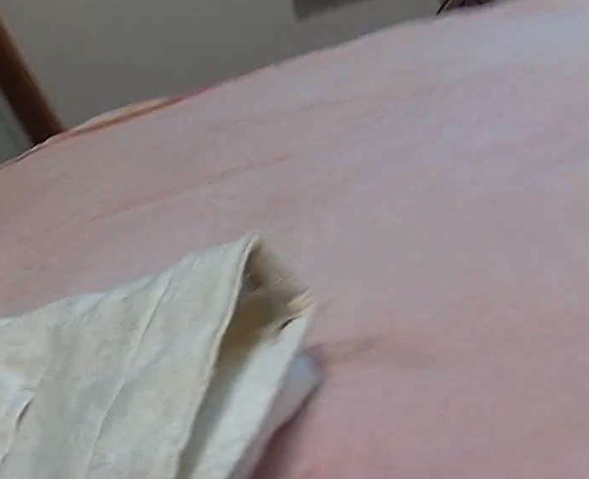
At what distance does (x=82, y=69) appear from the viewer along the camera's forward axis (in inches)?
65.93

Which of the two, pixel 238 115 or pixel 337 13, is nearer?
pixel 238 115

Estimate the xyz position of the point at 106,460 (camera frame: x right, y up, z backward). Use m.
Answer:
(-0.046, -0.054, -0.144)

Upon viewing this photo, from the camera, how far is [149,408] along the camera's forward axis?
0.153 m

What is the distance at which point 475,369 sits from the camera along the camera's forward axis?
0.648 ft

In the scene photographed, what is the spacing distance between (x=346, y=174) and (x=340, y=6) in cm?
120.0

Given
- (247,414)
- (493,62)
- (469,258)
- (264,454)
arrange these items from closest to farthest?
(247,414) → (264,454) → (469,258) → (493,62)

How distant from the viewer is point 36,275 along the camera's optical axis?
1.339ft

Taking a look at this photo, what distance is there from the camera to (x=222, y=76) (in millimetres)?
1607

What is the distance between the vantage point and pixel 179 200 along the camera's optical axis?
41.8 centimetres

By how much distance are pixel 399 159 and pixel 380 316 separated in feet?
0.433

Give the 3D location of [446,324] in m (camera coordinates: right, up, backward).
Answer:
(0.055, -0.029, -0.222)

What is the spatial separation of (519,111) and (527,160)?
0.061 meters

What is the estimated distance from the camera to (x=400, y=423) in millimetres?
190

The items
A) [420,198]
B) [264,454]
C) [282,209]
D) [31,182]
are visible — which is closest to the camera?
[264,454]

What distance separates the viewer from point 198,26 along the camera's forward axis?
154.4 centimetres

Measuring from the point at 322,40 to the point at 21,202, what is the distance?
108.4 centimetres

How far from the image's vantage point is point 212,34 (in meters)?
1.549

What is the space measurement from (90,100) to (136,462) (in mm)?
1738

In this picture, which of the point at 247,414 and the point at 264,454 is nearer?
the point at 247,414

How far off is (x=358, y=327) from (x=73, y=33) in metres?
1.629

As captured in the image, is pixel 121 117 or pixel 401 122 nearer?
pixel 401 122

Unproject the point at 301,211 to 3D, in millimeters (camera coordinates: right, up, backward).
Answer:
(4, 15, -339)
